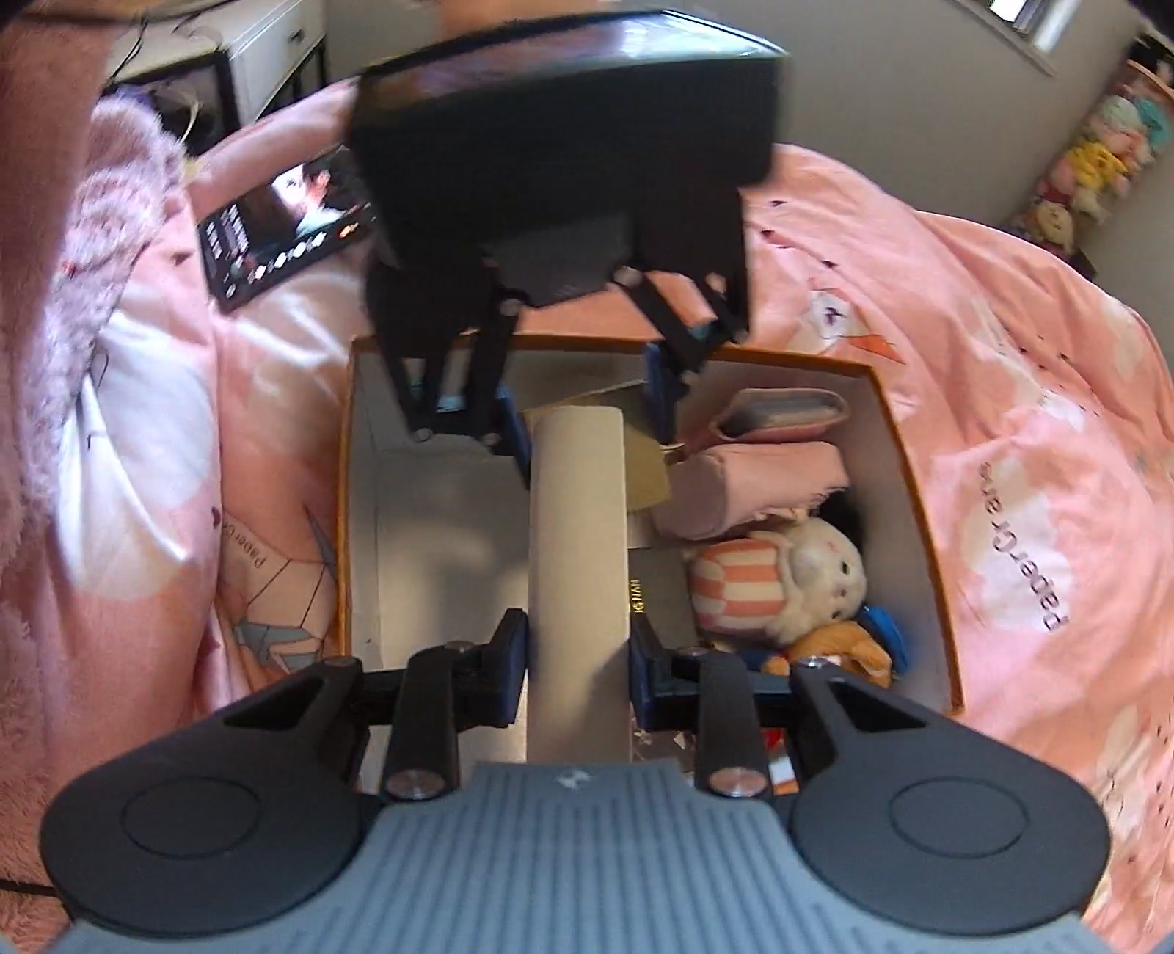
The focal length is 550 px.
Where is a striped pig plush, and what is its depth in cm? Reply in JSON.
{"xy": [778, 580], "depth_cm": 29.3}
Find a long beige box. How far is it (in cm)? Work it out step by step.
Pixel: (580, 529)
Edge pixels: (529, 584), (628, 584)
Apparent size = 628 − 529 = 99 px
Real size ≈ 2.5 cm
Distance = focal length × real size / apparent size = 550 × 2.5 / 99 = 13.9 cm
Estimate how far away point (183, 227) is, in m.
0.252
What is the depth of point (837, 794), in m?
0.050
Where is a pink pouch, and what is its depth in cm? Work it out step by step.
Pixel: (756, 485)
Edge pixels: (733, 444), (756, 520)
Apparent size = √((756 − 733)² + (520 − 444)²) = 79 px
Real size ≈ 4.3 cm
Distance = focal length × real size / apparent size = 550 × 4.3 / 79 = 29.9 cm
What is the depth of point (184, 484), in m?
0.204
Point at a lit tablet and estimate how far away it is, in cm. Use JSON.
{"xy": [287, 221], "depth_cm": 26.7}
